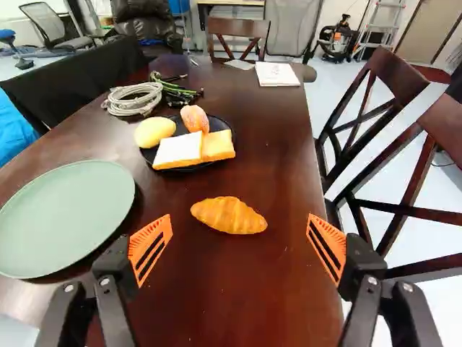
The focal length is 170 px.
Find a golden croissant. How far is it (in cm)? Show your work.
Location: (228, 215)
Edge pixels: (193, 215), (262, 215)
Apparent size = 262 - 193 = 69 px
Actual size ~ 12.6 cm
Distance = focal length * actual size / apparent size = 170 * 12.6 / 69 = 31.0 cm
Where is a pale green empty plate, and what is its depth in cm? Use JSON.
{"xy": [66, 217], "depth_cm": 31.0}
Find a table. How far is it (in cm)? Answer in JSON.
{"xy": [278, 170], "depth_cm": 41.6}
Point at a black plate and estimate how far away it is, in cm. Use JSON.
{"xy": [186, 167], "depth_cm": 40.4}
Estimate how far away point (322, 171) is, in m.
0.862
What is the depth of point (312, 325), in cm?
23.0
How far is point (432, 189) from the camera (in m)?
1.363
